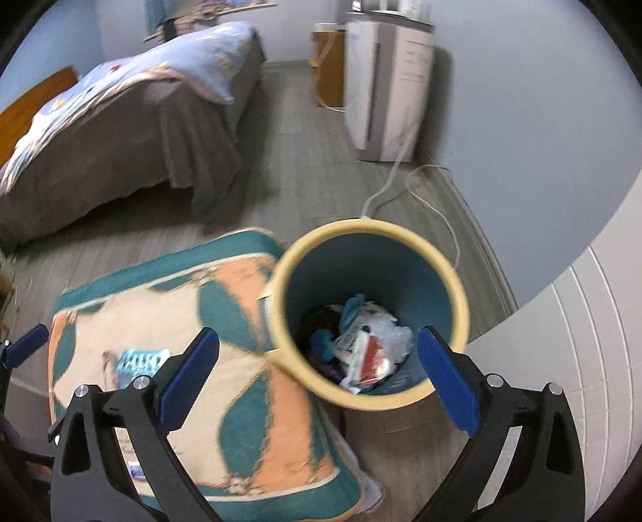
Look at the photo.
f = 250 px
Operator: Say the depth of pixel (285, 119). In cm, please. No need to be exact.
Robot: 118cm, roughly.
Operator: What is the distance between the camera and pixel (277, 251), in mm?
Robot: About 403mm from the camera.
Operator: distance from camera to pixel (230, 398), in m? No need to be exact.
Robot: Its depth is about 0.25m.
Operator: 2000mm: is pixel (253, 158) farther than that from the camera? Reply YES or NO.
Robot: NO
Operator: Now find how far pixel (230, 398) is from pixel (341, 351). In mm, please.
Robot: approx 232mm
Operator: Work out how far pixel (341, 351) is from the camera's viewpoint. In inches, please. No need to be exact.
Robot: 17in from the camera.
